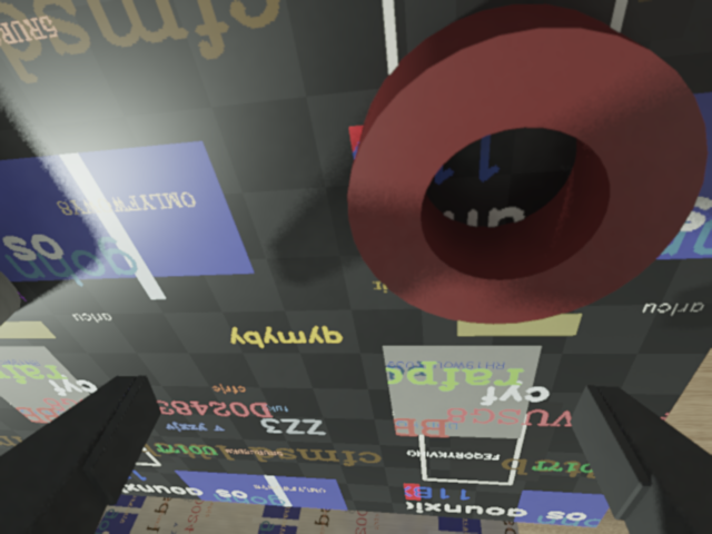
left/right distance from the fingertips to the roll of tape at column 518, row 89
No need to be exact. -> 22 mm to the right
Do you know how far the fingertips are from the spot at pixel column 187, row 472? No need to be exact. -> 163 mm
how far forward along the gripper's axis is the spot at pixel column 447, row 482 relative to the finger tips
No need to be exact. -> 36 mm
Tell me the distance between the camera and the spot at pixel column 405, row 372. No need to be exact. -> 140 mm
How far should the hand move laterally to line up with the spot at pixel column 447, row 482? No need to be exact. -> 40 mm to the right
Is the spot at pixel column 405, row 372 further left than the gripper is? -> no
